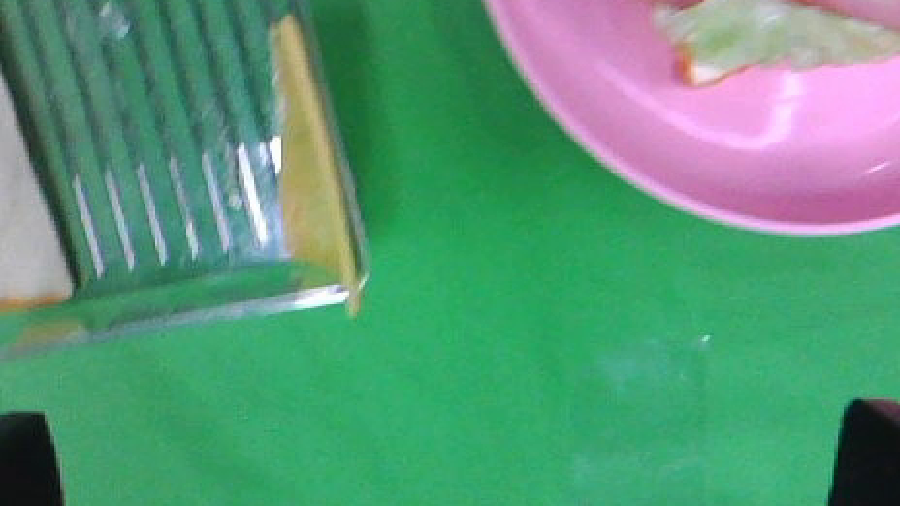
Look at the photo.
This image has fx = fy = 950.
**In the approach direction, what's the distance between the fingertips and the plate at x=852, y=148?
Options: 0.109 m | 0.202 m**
0.202 m

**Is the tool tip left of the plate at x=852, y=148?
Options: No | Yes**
Yes

